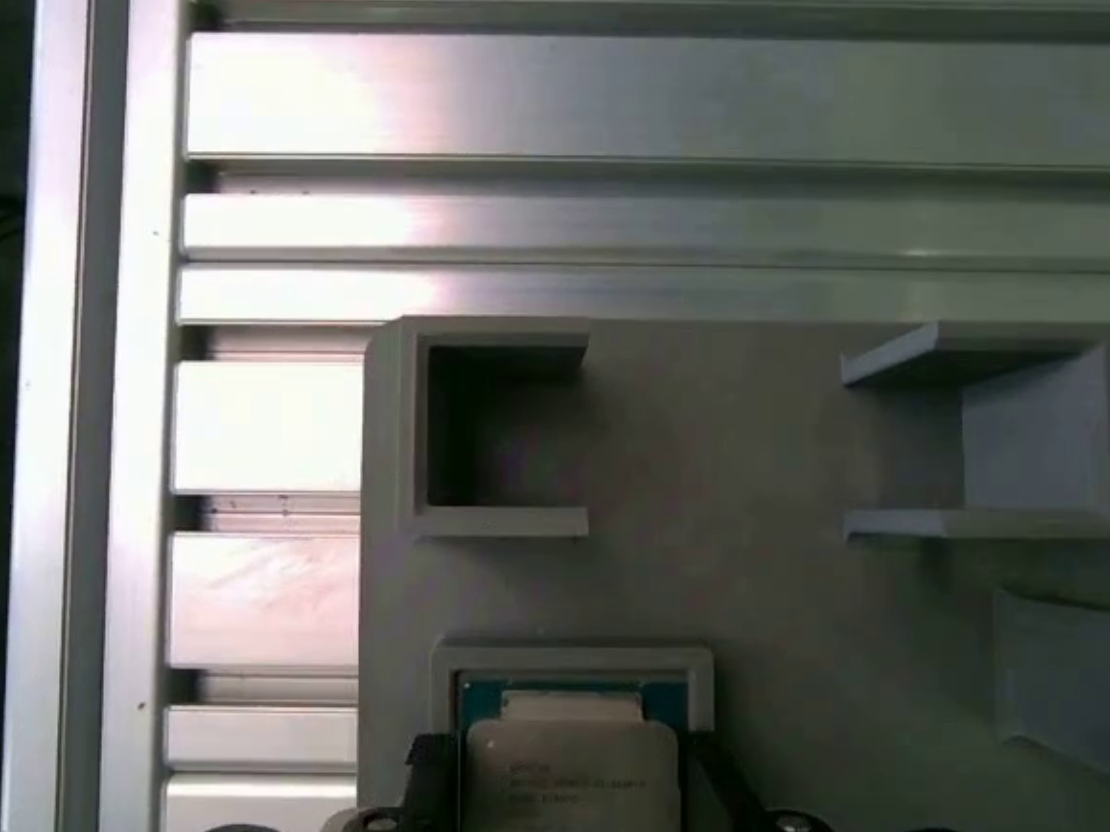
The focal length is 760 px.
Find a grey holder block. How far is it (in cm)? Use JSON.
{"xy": [1036, 453], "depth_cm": 14.6}
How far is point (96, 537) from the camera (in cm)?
17.7
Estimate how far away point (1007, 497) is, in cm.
15.5
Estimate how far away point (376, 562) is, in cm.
16.8
